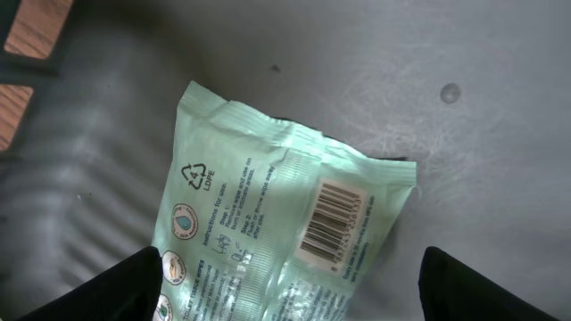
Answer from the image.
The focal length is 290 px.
For the fingertips to be even with the teal packet seen at 260,235, the arm must advance 0.010 meters.
Getting the TCP in line with the teal packet seen at 260,235 takes 0.008 meters to the left and 0.003 meters up.
